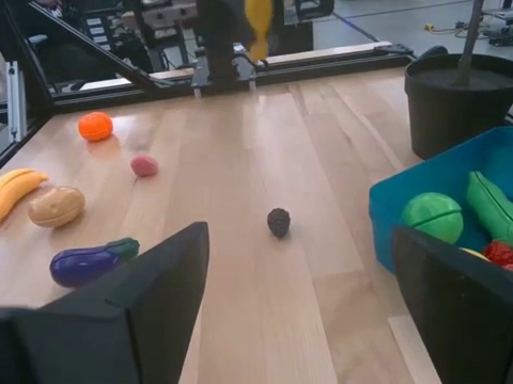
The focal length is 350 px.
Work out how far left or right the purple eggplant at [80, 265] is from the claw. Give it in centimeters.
Left by 17 cm
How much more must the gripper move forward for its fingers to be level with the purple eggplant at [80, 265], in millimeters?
165 mm
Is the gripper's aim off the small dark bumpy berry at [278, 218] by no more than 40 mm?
No
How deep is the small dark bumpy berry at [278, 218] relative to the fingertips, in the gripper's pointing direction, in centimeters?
21 cm
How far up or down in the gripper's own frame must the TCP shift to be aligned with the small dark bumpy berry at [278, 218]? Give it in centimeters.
Down by 9 cm
